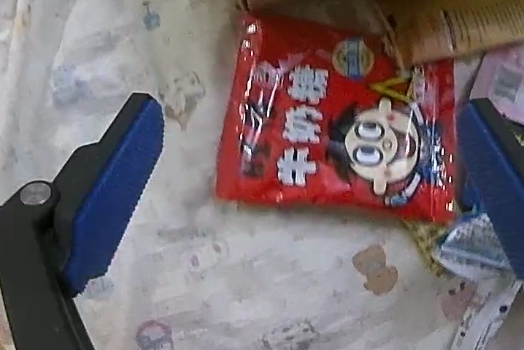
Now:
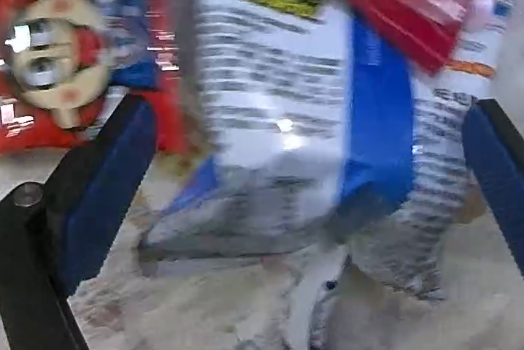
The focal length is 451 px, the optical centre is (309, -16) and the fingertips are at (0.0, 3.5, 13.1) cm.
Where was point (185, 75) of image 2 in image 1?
[454, 176]
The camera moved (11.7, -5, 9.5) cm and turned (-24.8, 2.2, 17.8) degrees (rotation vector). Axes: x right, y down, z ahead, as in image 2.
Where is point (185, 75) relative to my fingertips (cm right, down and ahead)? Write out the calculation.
In image 1: (454, 176)
Lens distortion: too large to triangulate
Depth: about 14.3 cm
Right of the camera: about -4.1 cm
Down from the camera: about 3.0 cm
From the fingertips = (right, down, depth) - fingertips = (-4.1, 3.0, 14.3) - (0.0, 3.5, 13.1) = (-4.1, -0.5, 1.2) cm
Between the fingers? maybe
